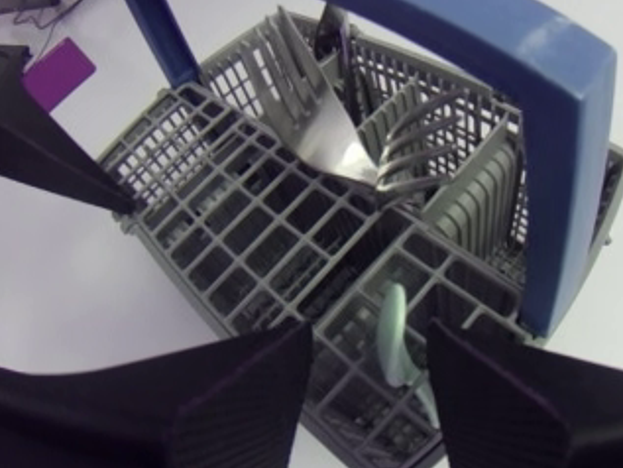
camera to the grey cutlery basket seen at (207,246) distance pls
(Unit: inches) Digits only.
7
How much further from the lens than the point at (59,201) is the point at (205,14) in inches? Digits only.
5
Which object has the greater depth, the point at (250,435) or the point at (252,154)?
point at (252,154)
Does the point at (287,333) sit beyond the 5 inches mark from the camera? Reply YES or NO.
NO
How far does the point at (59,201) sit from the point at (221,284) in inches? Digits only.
14
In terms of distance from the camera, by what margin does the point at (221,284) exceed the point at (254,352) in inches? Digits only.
4
